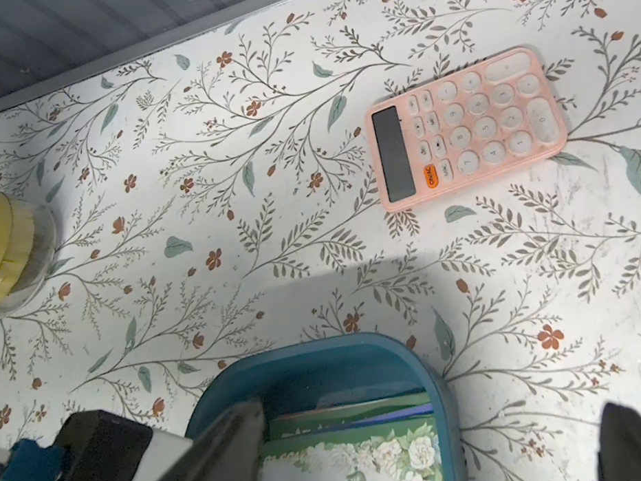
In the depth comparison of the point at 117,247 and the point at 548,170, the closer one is the point at 548,170.
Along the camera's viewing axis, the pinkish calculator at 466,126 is 31.9 centimeters out.
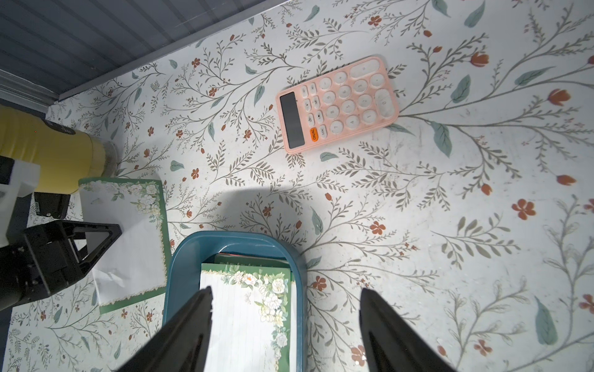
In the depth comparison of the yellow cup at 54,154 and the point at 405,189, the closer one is the point at 405,189.
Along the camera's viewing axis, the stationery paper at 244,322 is 25.5 centimeters out.
